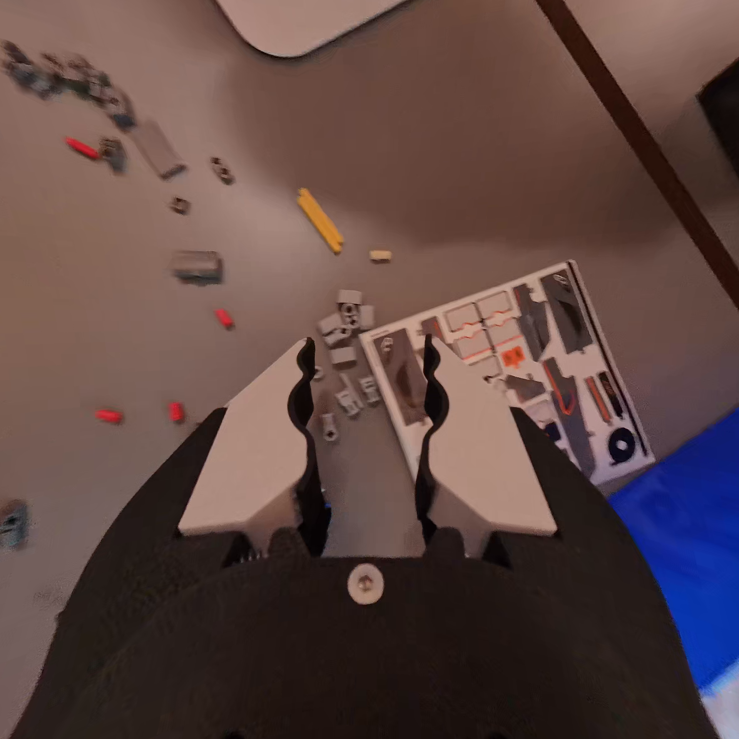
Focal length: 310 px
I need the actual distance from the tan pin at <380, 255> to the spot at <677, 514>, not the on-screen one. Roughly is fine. 0.22m
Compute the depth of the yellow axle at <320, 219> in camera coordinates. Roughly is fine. 0.19m
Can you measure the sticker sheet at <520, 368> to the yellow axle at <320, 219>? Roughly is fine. 0.16m
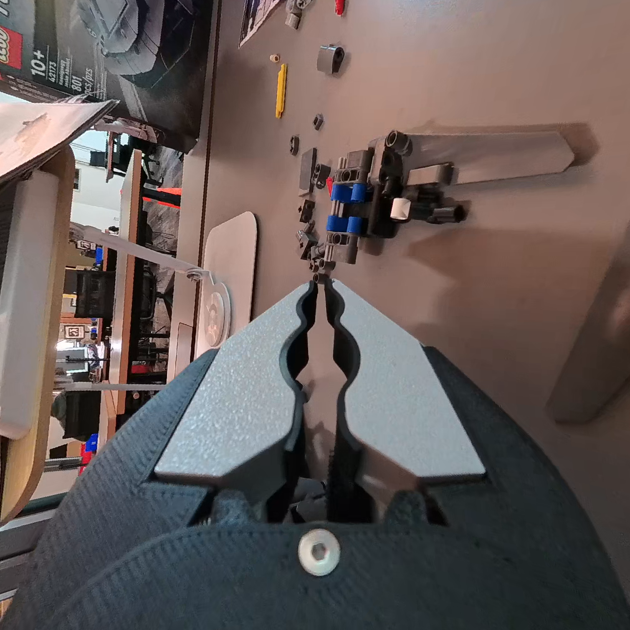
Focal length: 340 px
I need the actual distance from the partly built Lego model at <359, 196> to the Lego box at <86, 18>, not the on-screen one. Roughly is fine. 0.53m
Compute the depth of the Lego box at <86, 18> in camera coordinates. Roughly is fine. 0.44m
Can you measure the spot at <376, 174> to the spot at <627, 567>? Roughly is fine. 0.17m
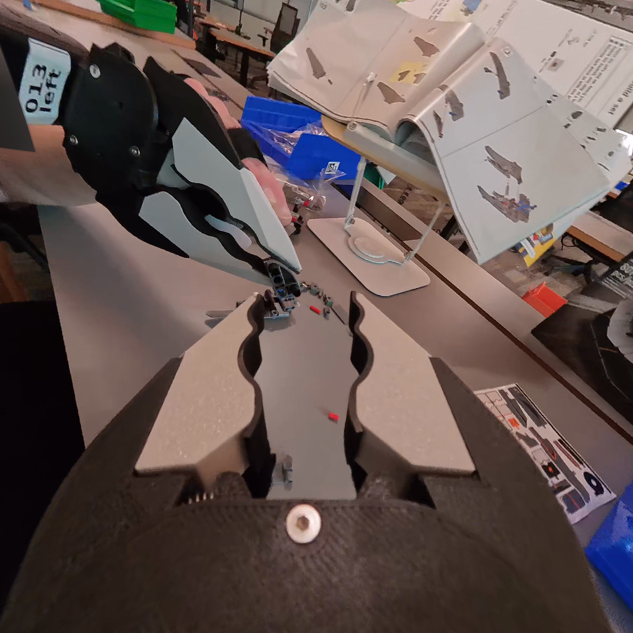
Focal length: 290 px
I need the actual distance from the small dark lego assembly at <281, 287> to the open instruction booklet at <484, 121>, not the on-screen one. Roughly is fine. 0.39m
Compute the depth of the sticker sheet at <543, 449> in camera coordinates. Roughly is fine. 0.35m
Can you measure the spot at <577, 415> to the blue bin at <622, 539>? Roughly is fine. 0.21m
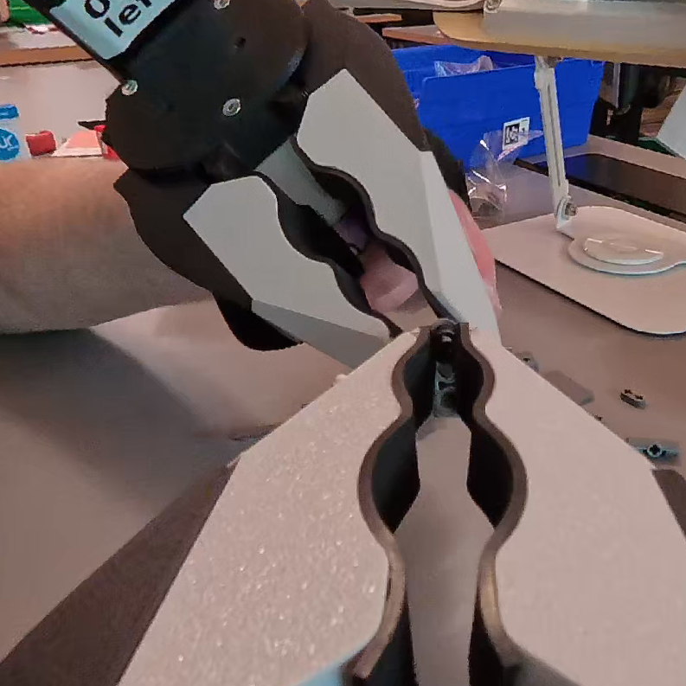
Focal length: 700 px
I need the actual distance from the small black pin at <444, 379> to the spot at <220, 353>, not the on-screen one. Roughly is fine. 0.33m
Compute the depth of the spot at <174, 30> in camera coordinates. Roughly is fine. 0.24m
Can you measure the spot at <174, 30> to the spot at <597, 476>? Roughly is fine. 0.21m
